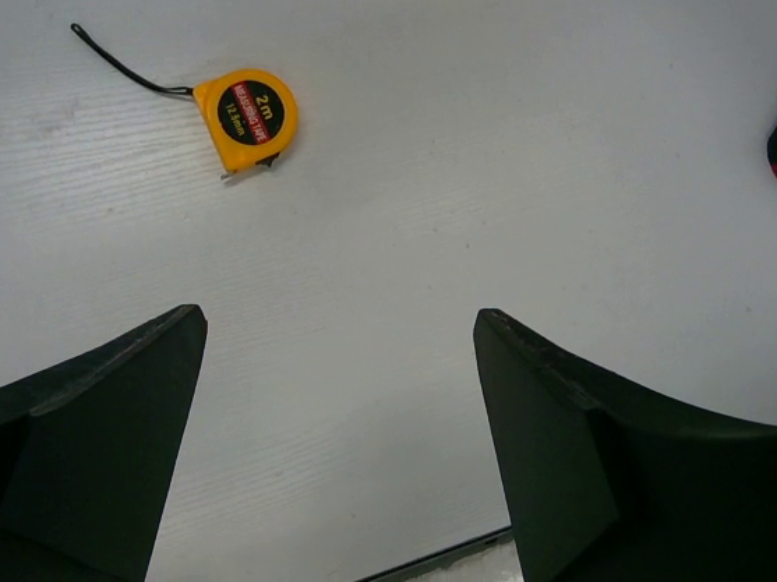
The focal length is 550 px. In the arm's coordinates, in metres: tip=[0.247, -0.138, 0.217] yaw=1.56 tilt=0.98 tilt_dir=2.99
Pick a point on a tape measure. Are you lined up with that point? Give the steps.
Tape measure: pixel (249, 108)
Spot straight below the gripper: (284, 306)
Gap right in the picture ≈ -0.025 m
Gap up in the picture ≈ 0.120 m
Picture right, in the arm's axes = (cos(yaw), sin(yaw)) = (cos(1.56), sin(1.56)) = (0.011, 1.000)
Picture up, in the arm's axes = (-sin(yaw), cos(yaw)) = (-1.000, 0.011)
Move = gap right × picture right + gap up × picture up = -0.025 × (0.011, 1.000) + 0.120 × (-1.000, 0.011) = (-0.120, -0.024) m
Goal = tip + move = (0.247, -0.138) + (-0.120, -0.024) = (0.127, -0.162) m
Length of the move = √((-0.120)² + (-0.024)²) = 0.122 m
Lined up (within 0.02 m)? 0.122 ≥ 0.02, so no
